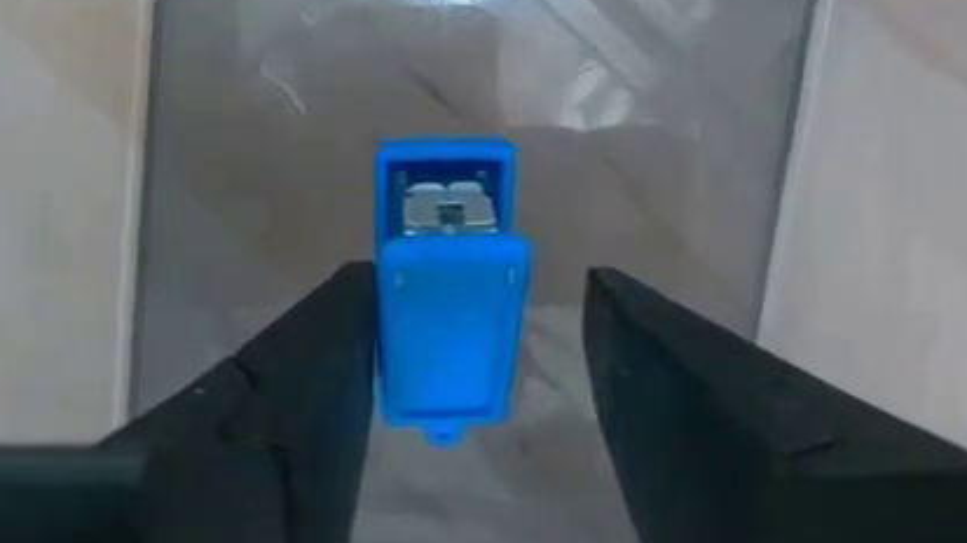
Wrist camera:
[request] How far the fingers are from the grey bin near x=478, y=47?
[reply] roughly 5.1 cm
